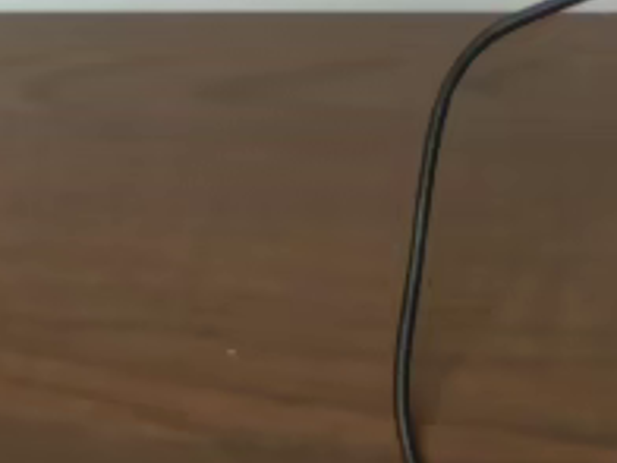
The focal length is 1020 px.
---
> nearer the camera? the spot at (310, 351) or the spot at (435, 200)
the spot at (310, 351)
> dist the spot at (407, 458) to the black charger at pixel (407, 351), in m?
approximately 0.044 m
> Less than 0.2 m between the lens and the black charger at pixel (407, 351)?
nope
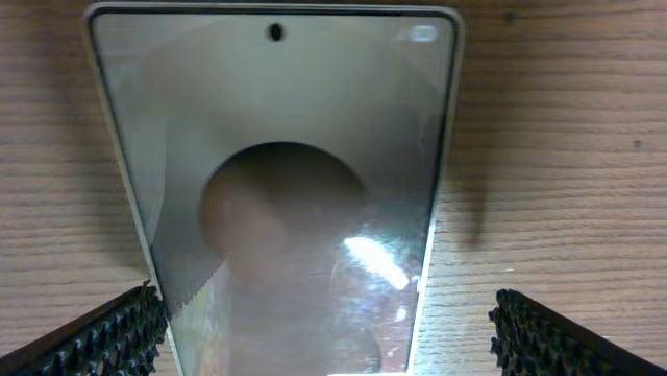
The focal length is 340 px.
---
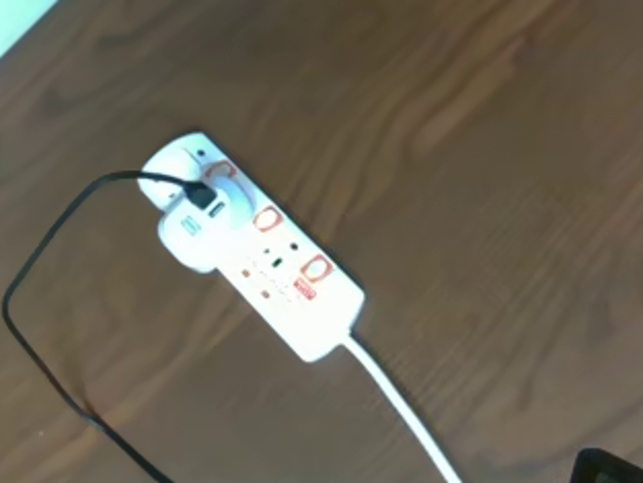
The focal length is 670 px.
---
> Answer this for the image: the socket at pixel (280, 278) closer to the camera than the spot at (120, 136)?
yep
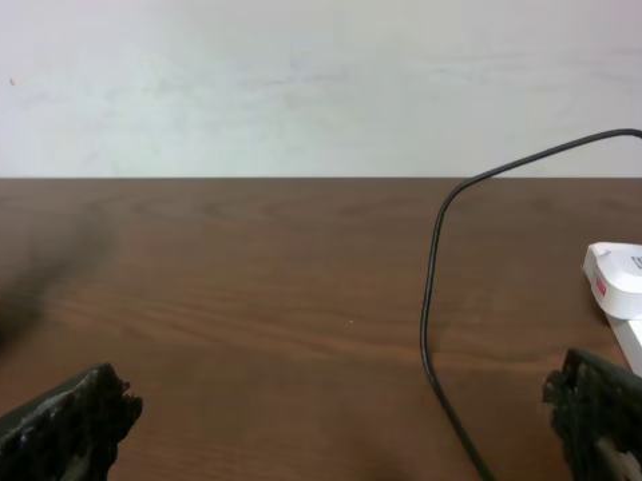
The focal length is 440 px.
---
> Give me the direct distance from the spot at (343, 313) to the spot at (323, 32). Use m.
approximately 0.366 m
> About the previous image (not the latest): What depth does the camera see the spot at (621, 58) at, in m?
approximately 0.528 m
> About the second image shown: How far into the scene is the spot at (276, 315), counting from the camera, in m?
approximately 0.102 m
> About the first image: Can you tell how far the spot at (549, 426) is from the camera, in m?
approximately 0.333 m
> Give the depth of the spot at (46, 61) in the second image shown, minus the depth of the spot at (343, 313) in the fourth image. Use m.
-0.296 m
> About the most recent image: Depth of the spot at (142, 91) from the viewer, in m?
approximately 0.636 m
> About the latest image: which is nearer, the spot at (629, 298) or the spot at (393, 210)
the spot at (629, 298)
